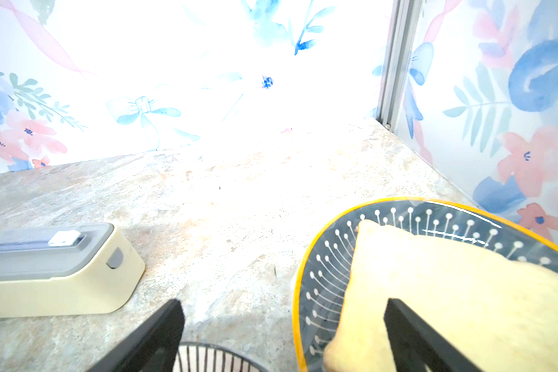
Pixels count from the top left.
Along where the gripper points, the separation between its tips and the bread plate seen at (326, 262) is 3 inches.
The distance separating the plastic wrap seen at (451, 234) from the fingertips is 7 inches.
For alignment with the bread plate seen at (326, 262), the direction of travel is right.
